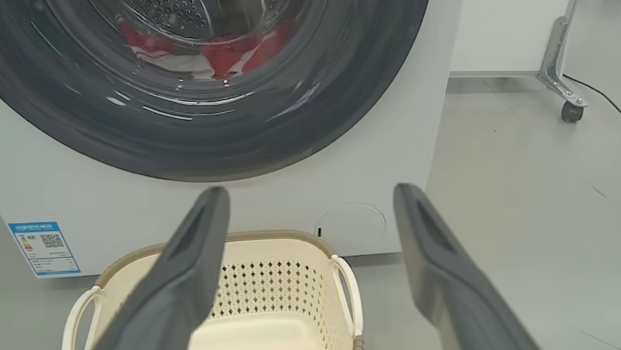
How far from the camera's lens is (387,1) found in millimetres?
377

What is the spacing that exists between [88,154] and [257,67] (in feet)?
0.66

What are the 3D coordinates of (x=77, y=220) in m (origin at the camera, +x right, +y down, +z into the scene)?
(-0.292, 0.057, 0.532)

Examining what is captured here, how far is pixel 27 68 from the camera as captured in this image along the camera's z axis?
38.9 cm

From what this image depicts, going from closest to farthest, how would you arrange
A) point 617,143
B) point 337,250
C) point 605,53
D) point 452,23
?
point 452,23 → point 337,250 → point 617,143 → point 605,53

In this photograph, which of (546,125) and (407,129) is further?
(546,125)

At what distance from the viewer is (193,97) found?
461mm

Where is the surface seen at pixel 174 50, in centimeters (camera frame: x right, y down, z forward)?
(-15.9, -14.4, 47.8)

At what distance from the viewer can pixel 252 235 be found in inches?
20.04

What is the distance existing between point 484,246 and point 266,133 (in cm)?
44.2

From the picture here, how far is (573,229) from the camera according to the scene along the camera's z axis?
0.74 metres

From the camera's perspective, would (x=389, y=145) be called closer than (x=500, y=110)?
Yes

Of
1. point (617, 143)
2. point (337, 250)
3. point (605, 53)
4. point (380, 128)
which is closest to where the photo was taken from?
point (380, 128)

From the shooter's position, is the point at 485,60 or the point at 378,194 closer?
the point at 378,194

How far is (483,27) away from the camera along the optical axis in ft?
3.37

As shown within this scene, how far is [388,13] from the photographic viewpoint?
0.38 meters

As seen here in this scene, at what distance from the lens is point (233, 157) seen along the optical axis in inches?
17.60

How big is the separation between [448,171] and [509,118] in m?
0.30

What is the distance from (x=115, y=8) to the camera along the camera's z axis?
0.44m

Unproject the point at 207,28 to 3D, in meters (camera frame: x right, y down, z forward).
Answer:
(-0.119, -0.168, 0.470)

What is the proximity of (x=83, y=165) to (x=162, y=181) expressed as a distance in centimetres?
8.9

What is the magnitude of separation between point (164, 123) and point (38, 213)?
231 millimetres

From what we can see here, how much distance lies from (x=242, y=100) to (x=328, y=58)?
102 mm
